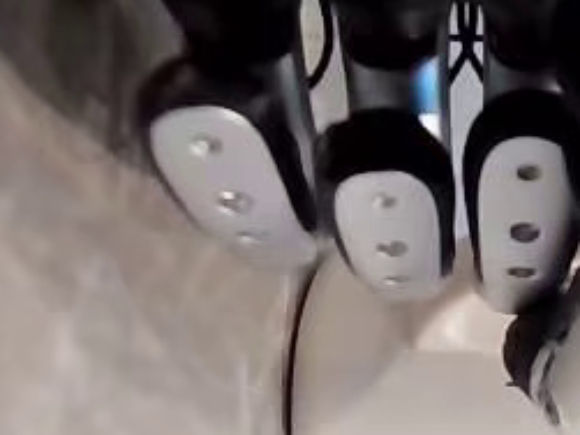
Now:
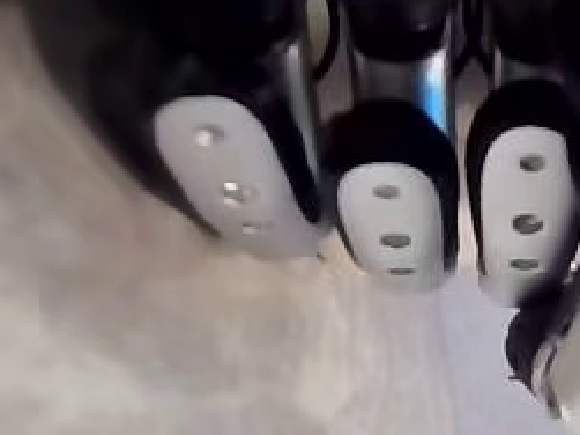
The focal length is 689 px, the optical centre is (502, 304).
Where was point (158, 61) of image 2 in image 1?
on the gripper
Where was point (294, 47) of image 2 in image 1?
on the gripper
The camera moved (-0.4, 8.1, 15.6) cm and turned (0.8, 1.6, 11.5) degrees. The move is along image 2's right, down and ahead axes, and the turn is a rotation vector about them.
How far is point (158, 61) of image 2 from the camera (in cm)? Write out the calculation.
In image 1: it moves with the camera, so can't triangulate
Depth ≈ 8.5 cm
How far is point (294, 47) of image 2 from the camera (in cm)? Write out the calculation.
In image 1: it moves with the camera, so can't triangulate
Depth ≈ 8.3 cm
